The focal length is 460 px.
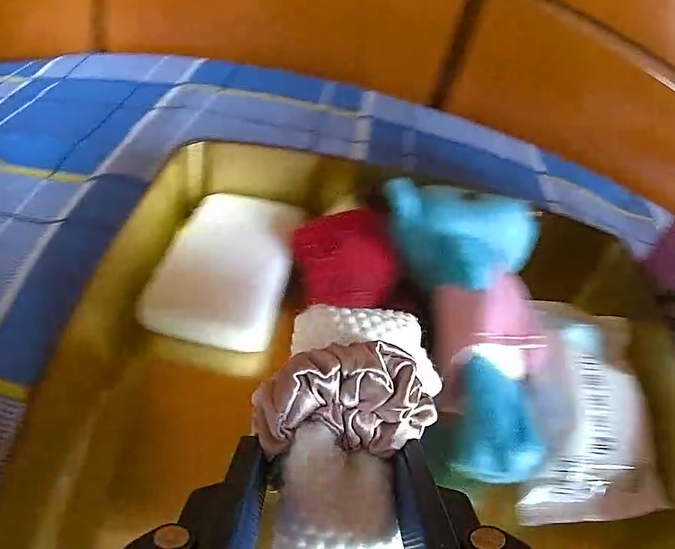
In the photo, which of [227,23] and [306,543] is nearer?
[306,543]

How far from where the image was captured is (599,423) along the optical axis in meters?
0.180

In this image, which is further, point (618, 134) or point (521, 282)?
point (618, 134)

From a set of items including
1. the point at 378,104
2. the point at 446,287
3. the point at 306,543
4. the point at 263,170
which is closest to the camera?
the point at 306,543

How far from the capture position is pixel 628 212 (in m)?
0.415

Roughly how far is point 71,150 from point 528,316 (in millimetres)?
320

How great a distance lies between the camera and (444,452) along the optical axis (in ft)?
0.568

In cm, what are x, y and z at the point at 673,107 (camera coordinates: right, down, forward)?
(38.4, -20.5, 40.2)

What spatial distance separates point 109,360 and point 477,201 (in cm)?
18.1

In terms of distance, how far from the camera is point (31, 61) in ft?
1.331

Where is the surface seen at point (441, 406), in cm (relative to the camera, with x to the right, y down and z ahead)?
(4.2, 5.2, 17.5)

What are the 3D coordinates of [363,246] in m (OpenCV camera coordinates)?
(0.012, -0.013, 0.215)

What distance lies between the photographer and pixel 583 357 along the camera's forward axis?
7.89 inches

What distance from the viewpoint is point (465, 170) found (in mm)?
371

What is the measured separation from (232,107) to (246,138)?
5.5 centimetres

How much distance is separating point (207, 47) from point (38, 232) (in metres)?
0.306

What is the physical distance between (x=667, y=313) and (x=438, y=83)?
1.088 ft

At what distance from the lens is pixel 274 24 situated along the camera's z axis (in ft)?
1.386

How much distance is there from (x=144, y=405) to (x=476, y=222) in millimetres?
167

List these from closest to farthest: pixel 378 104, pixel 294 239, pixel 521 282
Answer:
1. pixel 294 239
2. pixel 521 282
3. pixel 378 104

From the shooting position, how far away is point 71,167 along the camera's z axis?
28.1cm

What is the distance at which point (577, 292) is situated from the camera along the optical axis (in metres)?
0.287

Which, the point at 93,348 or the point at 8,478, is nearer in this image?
the point at 8,478
